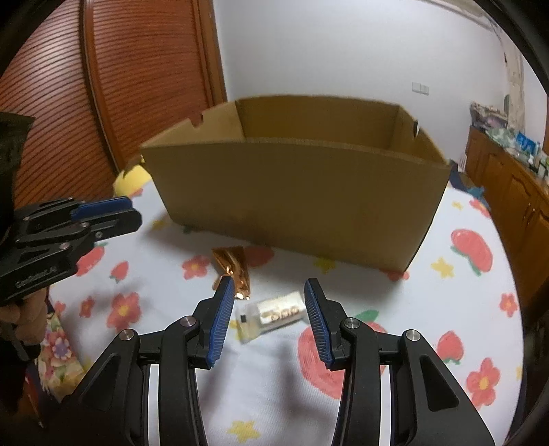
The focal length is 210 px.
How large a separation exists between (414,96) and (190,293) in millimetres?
2110

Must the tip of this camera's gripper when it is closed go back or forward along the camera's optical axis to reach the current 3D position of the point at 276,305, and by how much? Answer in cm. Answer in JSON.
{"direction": "forward", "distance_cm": 3.6}

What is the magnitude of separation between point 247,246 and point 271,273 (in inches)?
1.84

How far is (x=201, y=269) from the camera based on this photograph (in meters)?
0.219

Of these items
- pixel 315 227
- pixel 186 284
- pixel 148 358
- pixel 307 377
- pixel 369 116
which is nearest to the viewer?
pixel 148 358

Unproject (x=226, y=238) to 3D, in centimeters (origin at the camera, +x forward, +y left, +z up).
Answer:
(25.0, 5.1, -1.4)

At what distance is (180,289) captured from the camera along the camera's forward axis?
0.201 meters

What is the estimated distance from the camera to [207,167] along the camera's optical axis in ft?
0.596

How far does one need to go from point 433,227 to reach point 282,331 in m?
0.230

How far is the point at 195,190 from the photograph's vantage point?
0.691ft

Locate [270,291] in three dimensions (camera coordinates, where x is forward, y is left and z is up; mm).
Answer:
(191, -1, -60)

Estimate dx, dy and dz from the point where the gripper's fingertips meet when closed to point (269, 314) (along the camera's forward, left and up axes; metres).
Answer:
(0.031, 0.001, -0.034)

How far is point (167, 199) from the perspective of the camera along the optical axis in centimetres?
24.8

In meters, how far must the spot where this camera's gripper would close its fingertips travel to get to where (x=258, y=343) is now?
0.065

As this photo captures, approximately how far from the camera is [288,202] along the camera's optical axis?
0.572 feet

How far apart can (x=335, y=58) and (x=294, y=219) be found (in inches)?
76.61

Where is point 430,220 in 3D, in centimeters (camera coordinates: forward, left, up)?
(12.9, -12.5, 0.5)

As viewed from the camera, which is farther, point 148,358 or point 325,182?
point 325,182

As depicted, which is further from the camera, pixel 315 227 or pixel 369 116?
pixel 369 116

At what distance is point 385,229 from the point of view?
0.153 meters

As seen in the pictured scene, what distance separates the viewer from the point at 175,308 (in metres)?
0.184

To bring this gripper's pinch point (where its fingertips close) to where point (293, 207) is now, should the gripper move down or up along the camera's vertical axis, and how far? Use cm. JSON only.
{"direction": "up", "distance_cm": 5.4}

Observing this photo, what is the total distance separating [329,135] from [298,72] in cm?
177.3

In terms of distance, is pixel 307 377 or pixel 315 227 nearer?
pixel 307 377

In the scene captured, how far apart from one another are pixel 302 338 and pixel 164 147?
0.216 metres

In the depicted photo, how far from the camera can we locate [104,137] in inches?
23.38

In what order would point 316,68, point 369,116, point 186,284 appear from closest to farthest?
point 186,284 → point 369,116 → point 316,68
